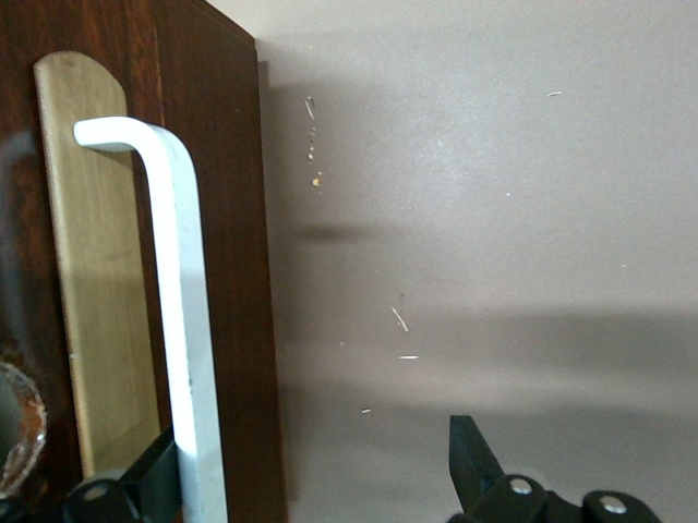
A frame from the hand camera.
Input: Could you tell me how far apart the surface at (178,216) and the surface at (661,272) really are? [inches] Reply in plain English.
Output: Measured in 3D, the distance from the surface at (178,216) to the surface at (661,272) is 8.7in.
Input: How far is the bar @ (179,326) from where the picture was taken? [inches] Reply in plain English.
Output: The bar @ (179,326) lies at roughly 4.8in from the camera.
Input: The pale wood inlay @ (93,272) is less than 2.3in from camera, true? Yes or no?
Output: No.
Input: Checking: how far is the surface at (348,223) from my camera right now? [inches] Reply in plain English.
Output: The surface at (348,223) appears at a camera distance of 10.2in.
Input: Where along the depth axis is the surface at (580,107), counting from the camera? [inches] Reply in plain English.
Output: As far as I can tell, the surface at (580,107) is 8.3in from the camera.
